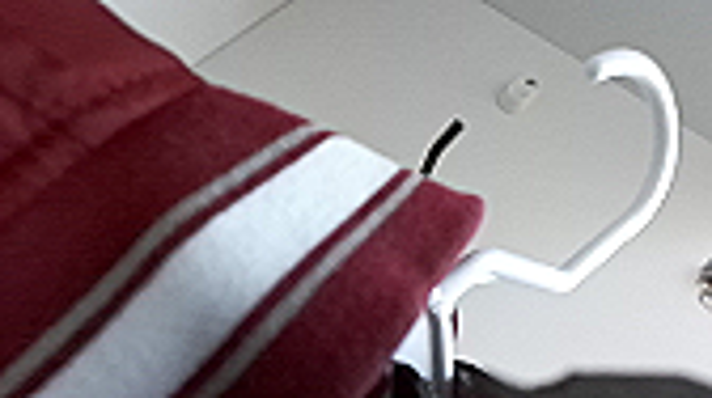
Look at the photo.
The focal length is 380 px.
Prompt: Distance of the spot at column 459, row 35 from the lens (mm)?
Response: ~400mm

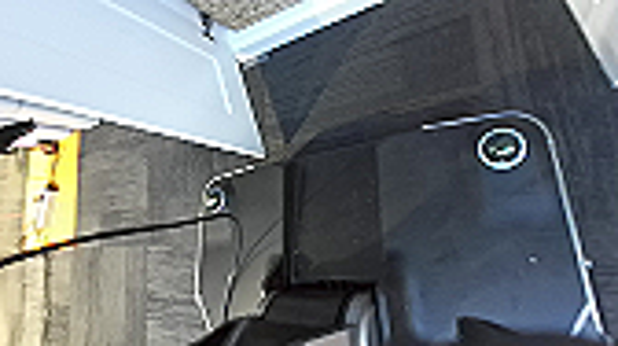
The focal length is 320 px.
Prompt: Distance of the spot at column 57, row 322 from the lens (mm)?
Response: ~1559mm

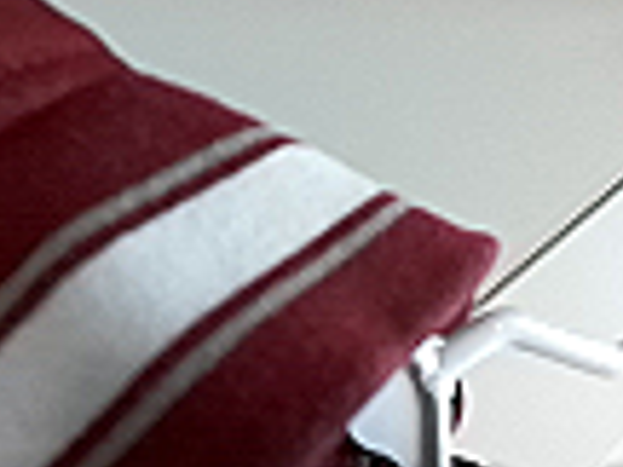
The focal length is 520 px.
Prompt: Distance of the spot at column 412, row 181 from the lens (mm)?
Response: ~313mm

